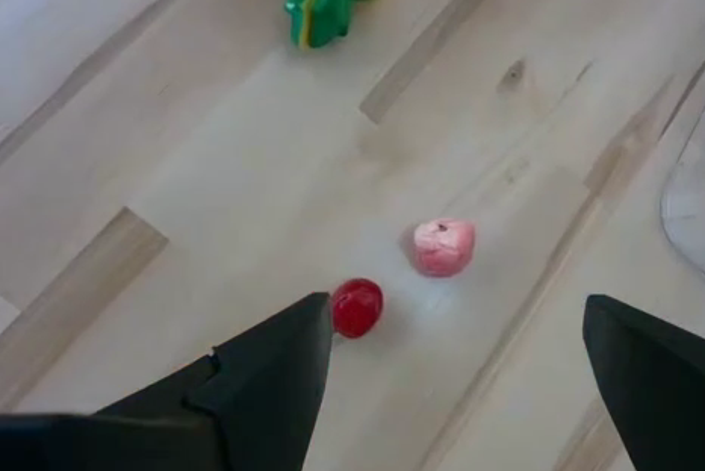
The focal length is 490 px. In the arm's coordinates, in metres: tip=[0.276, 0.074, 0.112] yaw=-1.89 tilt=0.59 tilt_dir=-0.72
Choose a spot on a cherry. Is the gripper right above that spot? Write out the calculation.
Cherry: pixel (359, 308)
Where the gripper would land: (380, 318)
Gap right in the image ≈ -0.010 m
Gap up in the image ≈ 0.004 m
Image right, in the arm's axes = (cos(yaw), sin(yaw)) = (cos(-1.89), sin(-1.89)) = (-0.314, -0.949)
Image up, in the arm's axes = (-sin(yaw), cos(yaw)) = (0.949, -0.314)
Move = gap right * image right + gap up * image up = -0.010 * (-0.314, -0.949) + 0.004 * (0.949, -0.314) = (0.007, 0.008) m
New position = tip + move = (0.276, 0.074) + (0.007, 0.008) = (0.283, 0.082) m
Length of the move = sqrt(0.007^2 + 0.008^2) = 0.011 m
Lined up (within 0.02 m)? 0.011 < 0.02, so yes
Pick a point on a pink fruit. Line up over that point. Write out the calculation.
Pink fruit: pixel (442, 247)
Where the gripper would land: (380, 318)
Gap right in the image ≈ 0.024 m
Gap up in the image ≈ 0.029 m
Image right, in the arm's axes = (cos(yaw), sin(yaw)) = (cos(-1.89), sin(-1.89)) = (-0.314, -0.949)
Image up, in the arm's axes = (-sin(yaw), cos(yaw)) = (0.949, -0.314)
Move = gap right * image right + gap up * image up = 0.024 * (-0.314, -0.949) + 0.029 * (0.949, -0.314) = (0.020, -0.032) m
New position = tip + move = (0.276, 0.074) + (0.020, -0.032) = (0.296, 0.042) m
Length of the move = sqrt(0.020^2 + (-0.032)^2) = 0.038 m
Lined up before the move (within 0.02 m)? 0.038 >= 0.02, so no
